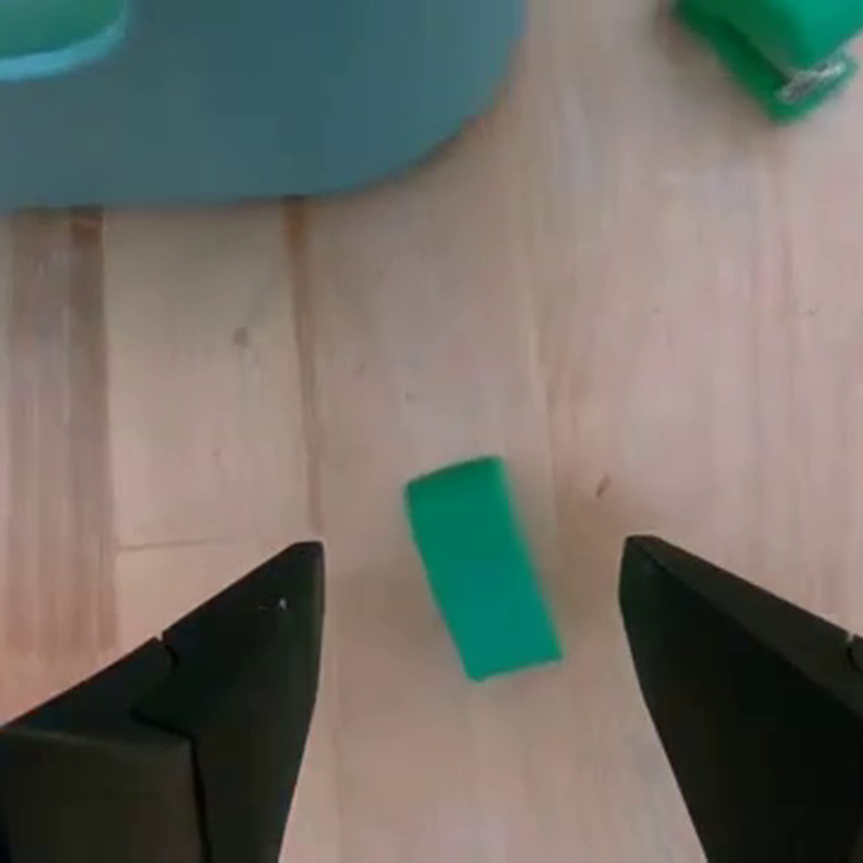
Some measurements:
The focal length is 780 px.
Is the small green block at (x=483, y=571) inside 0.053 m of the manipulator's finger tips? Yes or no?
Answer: Yes
